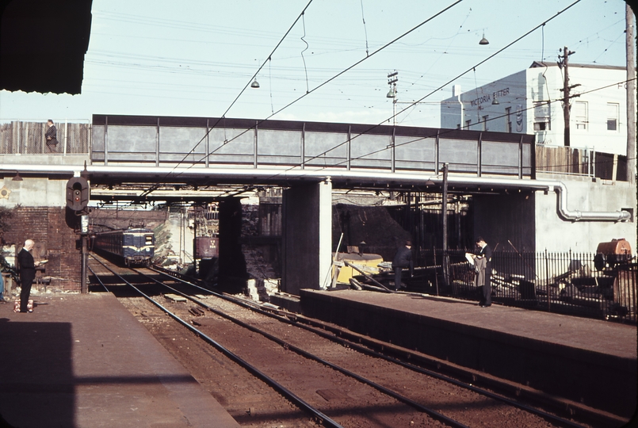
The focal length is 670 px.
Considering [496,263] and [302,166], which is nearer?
[496,263]

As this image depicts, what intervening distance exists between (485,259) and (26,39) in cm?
1266

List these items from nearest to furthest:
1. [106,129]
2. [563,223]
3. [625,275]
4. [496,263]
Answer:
[625,275]
[496,263]
[106,129]
[563,223]

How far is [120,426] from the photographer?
6.84 metres

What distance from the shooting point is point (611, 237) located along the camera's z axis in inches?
1212

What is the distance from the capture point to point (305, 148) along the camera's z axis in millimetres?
27094

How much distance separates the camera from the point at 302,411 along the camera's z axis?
9.33 metres

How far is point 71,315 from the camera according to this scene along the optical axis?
55.6 ft

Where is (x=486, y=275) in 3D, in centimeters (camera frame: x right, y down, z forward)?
(415, 152, 1656)

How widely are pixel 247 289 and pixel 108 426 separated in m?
25.8

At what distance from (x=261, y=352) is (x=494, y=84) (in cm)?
4947

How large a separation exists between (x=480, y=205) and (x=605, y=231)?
585 centimetres

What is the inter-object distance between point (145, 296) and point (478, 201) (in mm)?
16724

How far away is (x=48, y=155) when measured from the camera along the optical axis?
23.8 metres

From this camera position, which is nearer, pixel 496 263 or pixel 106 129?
pixel 496 263

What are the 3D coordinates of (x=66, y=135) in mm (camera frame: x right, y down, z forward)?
(-9237, -2881, 24375)

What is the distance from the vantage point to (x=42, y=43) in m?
6.11

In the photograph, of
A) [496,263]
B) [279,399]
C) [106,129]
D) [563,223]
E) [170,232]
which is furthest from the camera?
[170,232]

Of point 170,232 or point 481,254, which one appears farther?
point 170,232

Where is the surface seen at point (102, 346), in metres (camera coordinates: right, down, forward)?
(-3.92, 2.41, 12.09)

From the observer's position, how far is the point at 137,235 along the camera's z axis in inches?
2152

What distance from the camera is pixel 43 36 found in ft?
19.6

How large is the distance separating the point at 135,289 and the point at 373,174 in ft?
46.9
